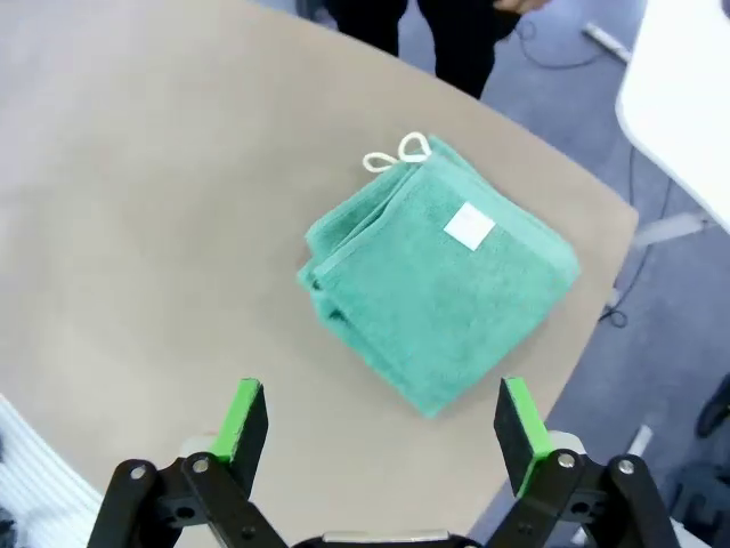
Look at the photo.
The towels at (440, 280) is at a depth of 0.34 m.
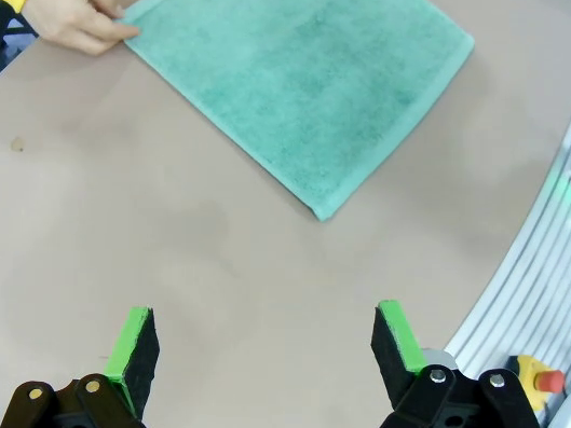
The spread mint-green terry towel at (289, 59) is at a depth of 0.42 m.
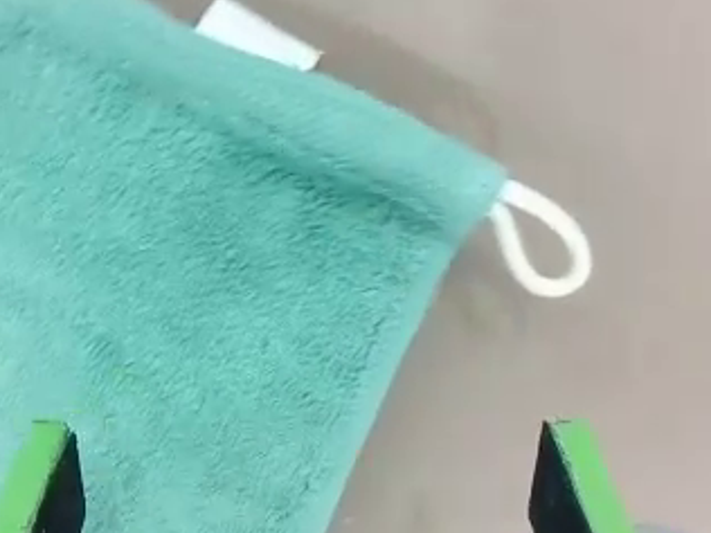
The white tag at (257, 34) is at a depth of 0.20 m.
